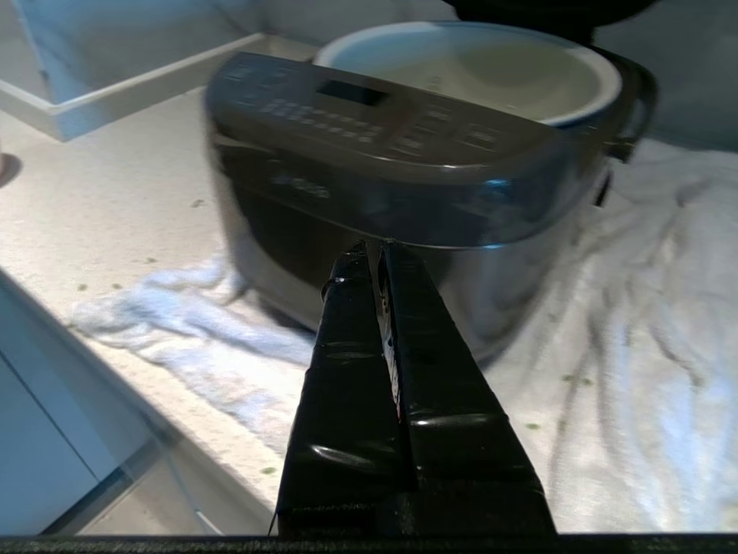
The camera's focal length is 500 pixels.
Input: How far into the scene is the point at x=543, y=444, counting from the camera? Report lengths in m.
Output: Somewhere near 0.336m.
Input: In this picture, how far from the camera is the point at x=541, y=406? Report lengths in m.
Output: 0.357m.
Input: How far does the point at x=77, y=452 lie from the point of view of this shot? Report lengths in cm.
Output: 95.7cm or so.
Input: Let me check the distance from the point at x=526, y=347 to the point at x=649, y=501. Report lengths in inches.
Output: It's about 5.2in.
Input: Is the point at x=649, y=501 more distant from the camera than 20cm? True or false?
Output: true
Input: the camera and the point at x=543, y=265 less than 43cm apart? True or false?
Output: true
